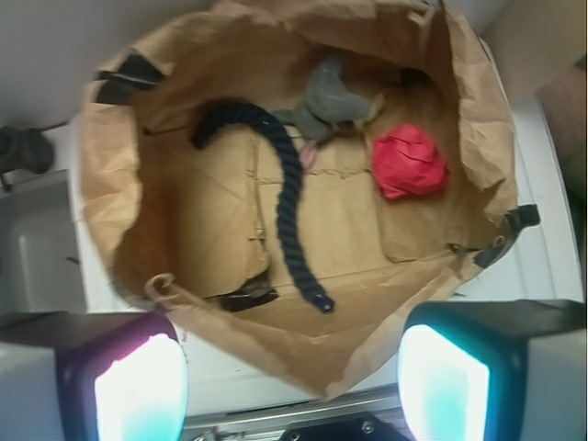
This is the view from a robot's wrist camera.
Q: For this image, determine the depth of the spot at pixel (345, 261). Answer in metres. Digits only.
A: 0.258
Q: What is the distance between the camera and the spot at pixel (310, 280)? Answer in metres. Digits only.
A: 0.247
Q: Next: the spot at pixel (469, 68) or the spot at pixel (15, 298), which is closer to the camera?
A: spot at pixel (469, 68)
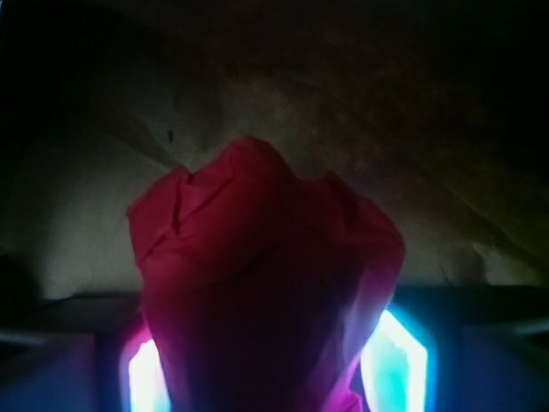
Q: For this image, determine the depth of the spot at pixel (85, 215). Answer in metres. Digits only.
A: 0.053
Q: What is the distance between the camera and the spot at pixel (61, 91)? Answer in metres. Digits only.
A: 0.051
